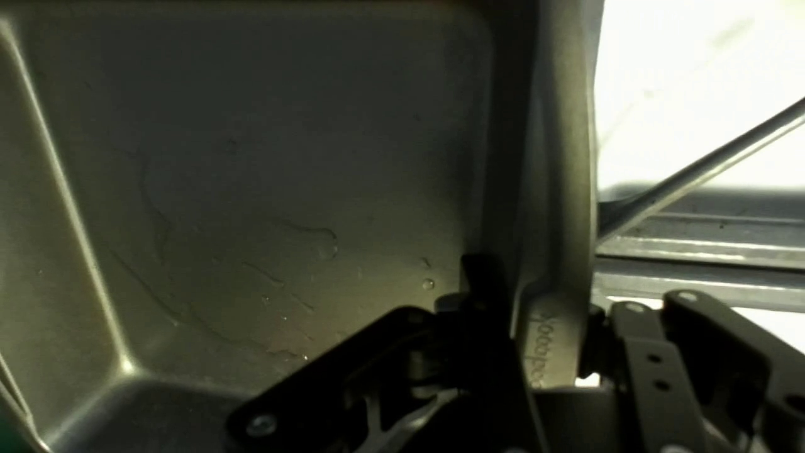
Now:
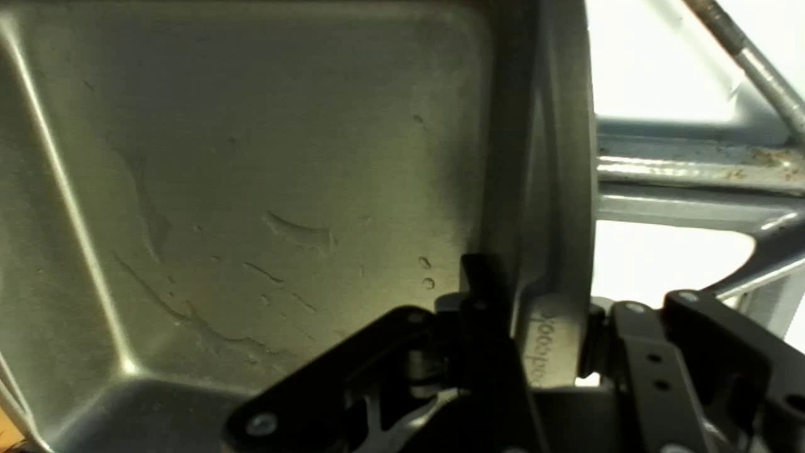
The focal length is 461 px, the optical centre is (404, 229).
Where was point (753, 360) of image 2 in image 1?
on the gripper
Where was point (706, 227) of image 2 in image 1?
out of view
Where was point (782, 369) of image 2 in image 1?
on the gripper
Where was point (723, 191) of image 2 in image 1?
out of view
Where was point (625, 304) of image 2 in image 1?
on the gripper
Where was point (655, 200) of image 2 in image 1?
out of view
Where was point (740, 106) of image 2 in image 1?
out of view
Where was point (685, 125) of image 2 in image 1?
out of view
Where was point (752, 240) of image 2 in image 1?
out of view
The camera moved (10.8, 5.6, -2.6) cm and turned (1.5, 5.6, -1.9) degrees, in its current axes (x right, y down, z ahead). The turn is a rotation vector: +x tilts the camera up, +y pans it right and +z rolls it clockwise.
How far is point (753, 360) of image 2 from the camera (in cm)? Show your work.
In image 1: it moves with the camera, so can't triangulate
Depth by eye ≈ 10.1 cm
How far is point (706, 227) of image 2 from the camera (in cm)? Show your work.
In image 1: out of view, so can't triangulate
Depth by eye ≈ 20.9 cm
